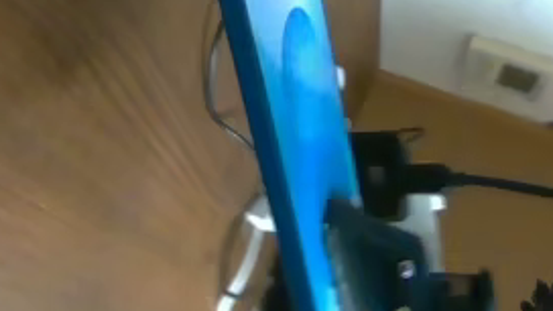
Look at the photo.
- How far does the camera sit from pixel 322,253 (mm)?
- About 241mm.
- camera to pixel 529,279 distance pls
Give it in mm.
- About 1067mm.
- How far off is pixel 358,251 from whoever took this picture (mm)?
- About 251mm.
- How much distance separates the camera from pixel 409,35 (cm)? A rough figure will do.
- About 105cm.
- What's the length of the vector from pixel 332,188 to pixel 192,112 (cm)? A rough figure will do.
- About 25cm.
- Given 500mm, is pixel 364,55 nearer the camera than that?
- No.
